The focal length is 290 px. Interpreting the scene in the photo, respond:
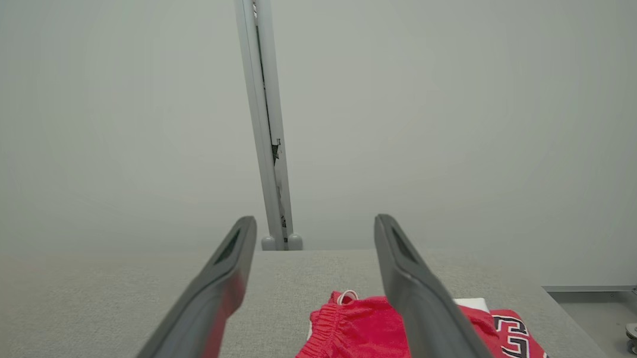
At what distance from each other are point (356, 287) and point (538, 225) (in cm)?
61.4

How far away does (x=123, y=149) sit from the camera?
28.33 inches

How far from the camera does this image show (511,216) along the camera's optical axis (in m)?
0.732

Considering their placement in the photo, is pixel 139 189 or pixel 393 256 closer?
pixel 393 256

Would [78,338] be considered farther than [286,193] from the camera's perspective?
No

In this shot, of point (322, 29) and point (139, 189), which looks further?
point (139, 189)

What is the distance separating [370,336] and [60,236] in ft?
3.229

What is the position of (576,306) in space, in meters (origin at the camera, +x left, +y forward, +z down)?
(-0.732, 0.796, 0.362)

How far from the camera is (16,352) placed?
294 millimetres

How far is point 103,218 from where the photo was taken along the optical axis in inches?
30.94

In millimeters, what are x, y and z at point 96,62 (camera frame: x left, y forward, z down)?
(503, 654, -266)

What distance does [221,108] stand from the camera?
0.682 metres

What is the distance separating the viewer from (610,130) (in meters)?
0.655

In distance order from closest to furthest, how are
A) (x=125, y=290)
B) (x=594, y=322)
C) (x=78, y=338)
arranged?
(x=78, y=338) < (x=125, y=290) < (x=594, y=322)

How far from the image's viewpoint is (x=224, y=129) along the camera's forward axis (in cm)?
69.6

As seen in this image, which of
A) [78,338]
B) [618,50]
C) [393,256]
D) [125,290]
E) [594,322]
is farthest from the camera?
[594,322]

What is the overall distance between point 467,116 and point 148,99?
2.390ft

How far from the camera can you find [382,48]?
63.5cm

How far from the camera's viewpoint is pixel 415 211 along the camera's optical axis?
0.745 metres

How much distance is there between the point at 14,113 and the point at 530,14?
3.944 ft

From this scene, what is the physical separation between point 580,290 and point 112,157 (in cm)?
131.8

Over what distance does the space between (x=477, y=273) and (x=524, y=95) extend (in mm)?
449

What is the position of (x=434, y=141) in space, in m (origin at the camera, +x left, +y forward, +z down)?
(-0.268, 0.689, -0.086)
